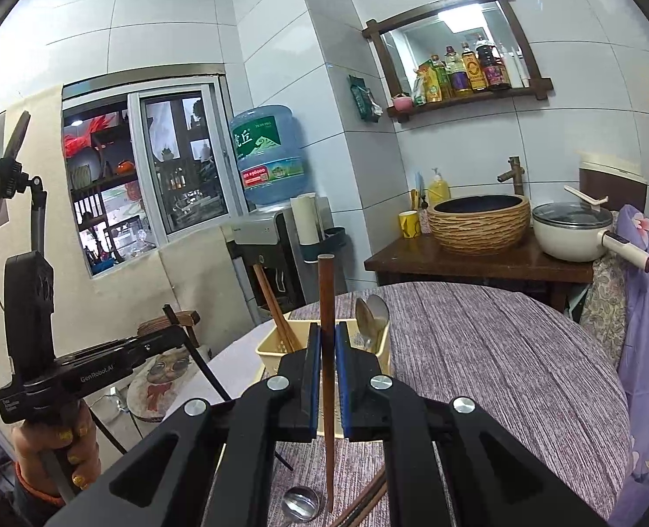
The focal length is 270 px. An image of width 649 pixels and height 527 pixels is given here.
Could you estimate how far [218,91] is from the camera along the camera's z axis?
3.335 ft

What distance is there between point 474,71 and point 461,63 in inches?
2.85

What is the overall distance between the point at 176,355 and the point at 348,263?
76.9 cm

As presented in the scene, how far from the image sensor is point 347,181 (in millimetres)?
975

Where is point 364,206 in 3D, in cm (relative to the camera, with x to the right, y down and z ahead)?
(14.8, -21.4, 98.8)

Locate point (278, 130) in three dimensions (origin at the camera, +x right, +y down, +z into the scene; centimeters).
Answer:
(-17.1, -49.3, 89.8)

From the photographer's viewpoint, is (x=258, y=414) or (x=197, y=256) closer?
(x=258, y=414)

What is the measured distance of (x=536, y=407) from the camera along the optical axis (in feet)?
0.765

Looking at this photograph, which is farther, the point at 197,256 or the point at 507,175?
the point at 197,256

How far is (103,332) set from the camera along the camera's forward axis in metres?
0.716

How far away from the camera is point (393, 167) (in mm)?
1131

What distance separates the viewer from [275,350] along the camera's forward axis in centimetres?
31.8

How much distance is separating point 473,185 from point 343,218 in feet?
1.947

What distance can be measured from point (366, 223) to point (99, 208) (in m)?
1.124

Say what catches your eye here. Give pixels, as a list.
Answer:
- brown wooden chopstick (327, 407)

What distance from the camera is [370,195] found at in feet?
3.327

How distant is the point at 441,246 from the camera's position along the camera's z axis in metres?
0.919

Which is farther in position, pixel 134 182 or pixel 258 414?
pixel 134 182
